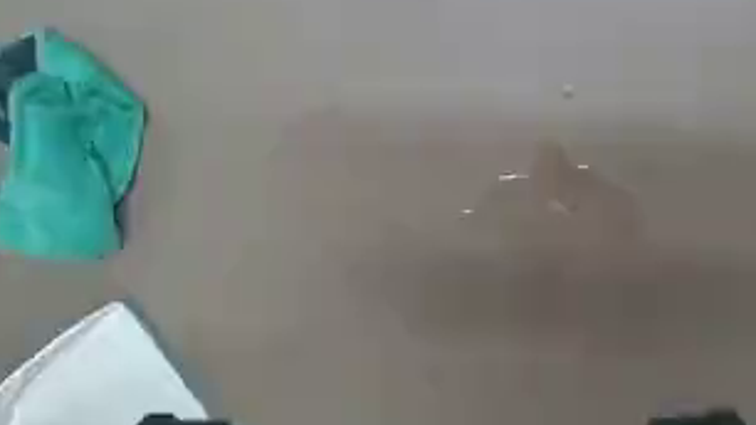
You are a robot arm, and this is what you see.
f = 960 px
Longest side of the green cloth — how long (mm)? Use a full sentence. Taking its longest dimension, the green cloth measures about 125 millimetres.
